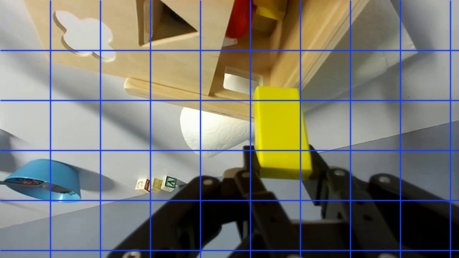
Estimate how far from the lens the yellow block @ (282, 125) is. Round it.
7 in.

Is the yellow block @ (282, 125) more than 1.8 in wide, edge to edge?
No.

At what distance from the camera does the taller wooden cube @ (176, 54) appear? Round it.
8 in.

